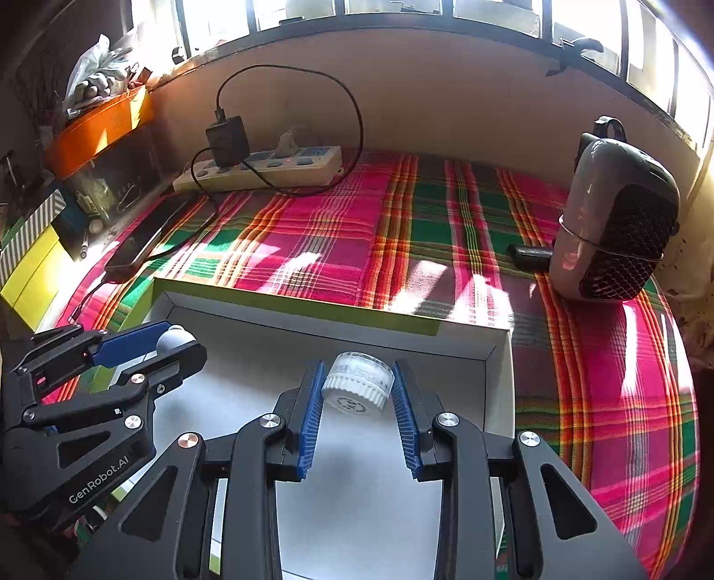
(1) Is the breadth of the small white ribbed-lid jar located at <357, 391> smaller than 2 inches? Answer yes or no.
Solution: yes
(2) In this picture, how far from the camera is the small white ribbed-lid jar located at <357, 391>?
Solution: About 9.8 centimeters from the camera.
